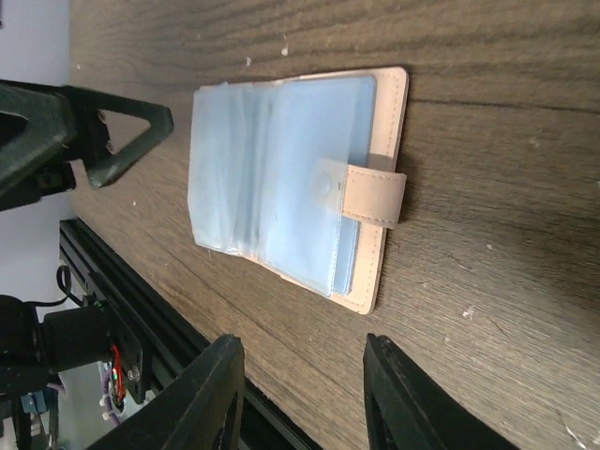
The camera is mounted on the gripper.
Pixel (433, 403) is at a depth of 2.4 in.
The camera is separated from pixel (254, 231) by 8.0 in.
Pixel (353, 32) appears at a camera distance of 6.4 in.
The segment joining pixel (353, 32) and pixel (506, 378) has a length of 6.0 in.
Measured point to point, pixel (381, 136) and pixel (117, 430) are 5.2 in apart.
